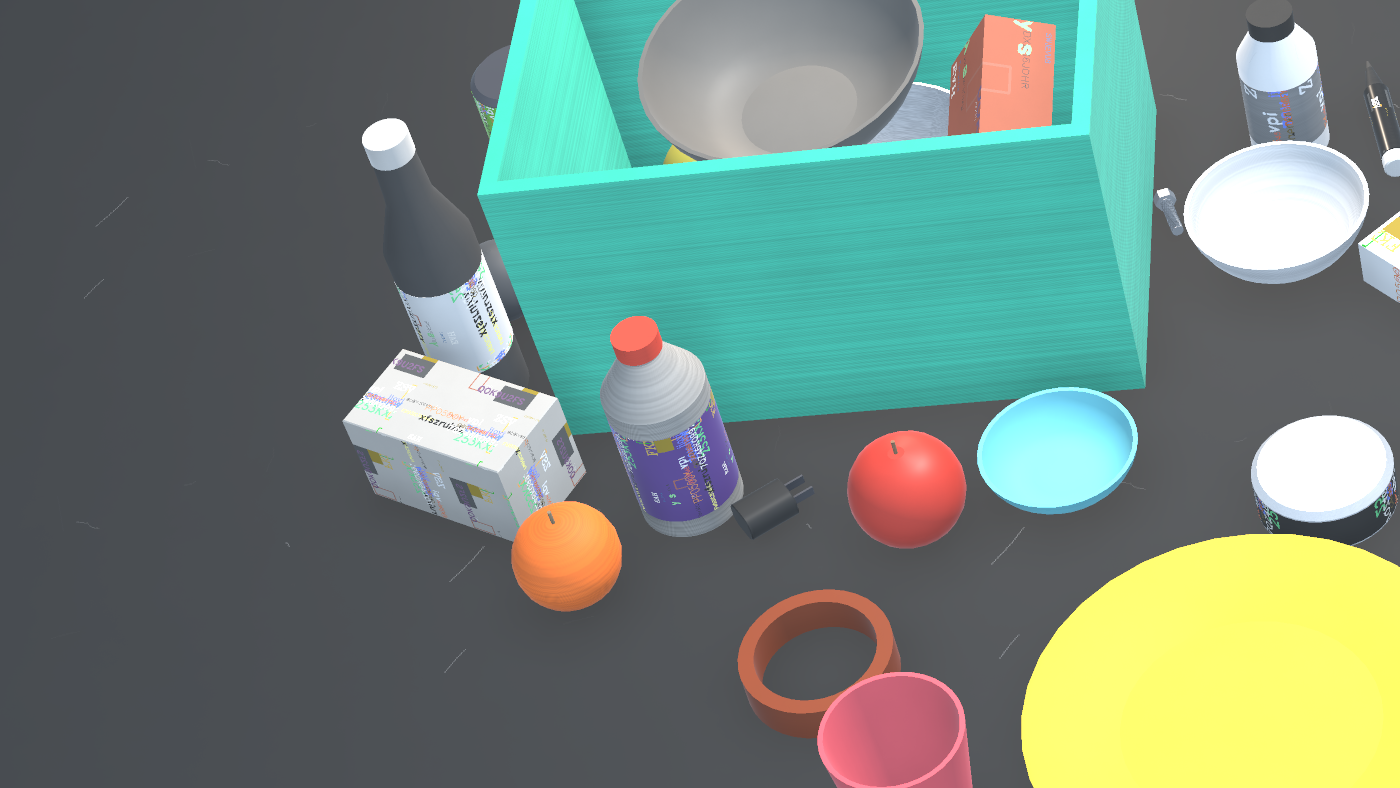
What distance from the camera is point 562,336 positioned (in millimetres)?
2313

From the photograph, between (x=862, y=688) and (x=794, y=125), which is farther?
(x=794, y=125)

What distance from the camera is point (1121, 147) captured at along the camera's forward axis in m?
2.271

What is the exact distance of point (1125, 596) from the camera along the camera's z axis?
2.152 metres

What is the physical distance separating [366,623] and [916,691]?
431 mm

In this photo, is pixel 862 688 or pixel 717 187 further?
pixel 717 187

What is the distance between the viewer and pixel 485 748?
2211 mm

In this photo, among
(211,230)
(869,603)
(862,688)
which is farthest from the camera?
(211,230)

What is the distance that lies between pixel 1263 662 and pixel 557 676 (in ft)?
1.432

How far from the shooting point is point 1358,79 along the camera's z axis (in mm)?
2435

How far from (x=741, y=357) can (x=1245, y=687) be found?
0.407 metres

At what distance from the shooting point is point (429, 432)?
7.575 feet

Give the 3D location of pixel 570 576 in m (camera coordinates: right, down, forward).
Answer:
(-0.080, 0.112, 2.229)

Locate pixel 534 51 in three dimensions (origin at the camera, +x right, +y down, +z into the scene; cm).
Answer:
(-10.7, -22.1, 233.5)

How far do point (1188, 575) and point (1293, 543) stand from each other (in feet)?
0.212

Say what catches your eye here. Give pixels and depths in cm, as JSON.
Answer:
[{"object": "bowl", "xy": [1058, 450], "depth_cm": 226.2}, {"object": "can", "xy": [1325, 480], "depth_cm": 215.2}]

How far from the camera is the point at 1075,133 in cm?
213.7

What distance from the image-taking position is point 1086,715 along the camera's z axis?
210.5cm
